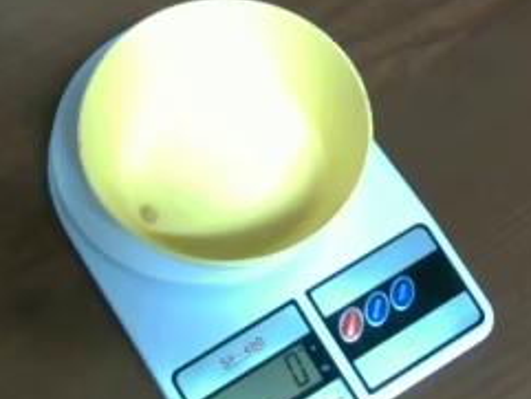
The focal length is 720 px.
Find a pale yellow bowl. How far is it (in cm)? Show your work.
Position in the image: (223, 111)
Endpoints: (127, 33), (320, 226)
Apparent size = √((320 - 127)² + (226 - 33)²) = 273 px
True size ≈ 11.6 cm
Distance from the camera = focal length × true size / apparent size = 720 × 11.6 / 273 = 30.6 cm
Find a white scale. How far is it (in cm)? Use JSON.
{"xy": [283, 342], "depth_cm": 32.7}
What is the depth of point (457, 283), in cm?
33.5
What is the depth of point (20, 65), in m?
0.395
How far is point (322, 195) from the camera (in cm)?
30.9
